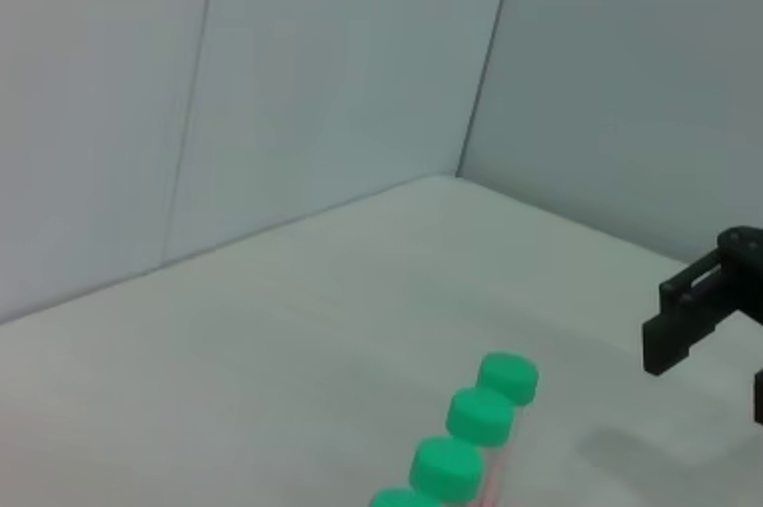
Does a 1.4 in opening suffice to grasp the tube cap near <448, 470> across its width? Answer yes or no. Yes
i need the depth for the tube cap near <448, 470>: 13.9 in
